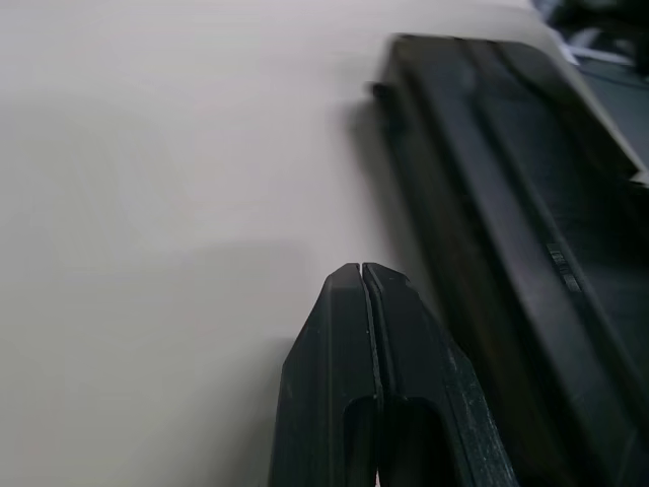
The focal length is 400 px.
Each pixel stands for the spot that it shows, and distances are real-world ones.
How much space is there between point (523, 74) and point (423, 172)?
6.4cm

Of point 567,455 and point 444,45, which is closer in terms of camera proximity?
point 567,455

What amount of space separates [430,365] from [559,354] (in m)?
0.043

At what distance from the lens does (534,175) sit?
0.122m

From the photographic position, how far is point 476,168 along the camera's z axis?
0.117m

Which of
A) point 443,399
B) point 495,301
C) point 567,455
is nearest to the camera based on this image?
point 443,399

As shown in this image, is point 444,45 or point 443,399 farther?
point 444,45

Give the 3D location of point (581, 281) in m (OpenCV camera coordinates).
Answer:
(0.065, 0.009, 0.100)

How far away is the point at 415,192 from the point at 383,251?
0.025m

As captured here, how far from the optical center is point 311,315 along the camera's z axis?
73mm

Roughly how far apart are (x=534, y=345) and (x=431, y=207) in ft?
0.170

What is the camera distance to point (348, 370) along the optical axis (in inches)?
2.39

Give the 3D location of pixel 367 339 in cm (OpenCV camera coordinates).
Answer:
(0.7, 1.5, 6.6)

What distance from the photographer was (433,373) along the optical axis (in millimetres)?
61

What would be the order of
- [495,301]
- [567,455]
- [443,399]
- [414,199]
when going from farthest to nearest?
[414,199], [495,301], [567,455], [443,399]

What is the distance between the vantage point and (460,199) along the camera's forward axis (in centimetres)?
11.3

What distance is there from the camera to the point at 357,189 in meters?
0.141

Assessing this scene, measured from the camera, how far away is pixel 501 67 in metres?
0.151

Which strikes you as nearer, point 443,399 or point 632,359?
point 443,399

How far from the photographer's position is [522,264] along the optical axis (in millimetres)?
100

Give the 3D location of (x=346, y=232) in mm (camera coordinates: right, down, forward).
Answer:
(7, -4, 127)
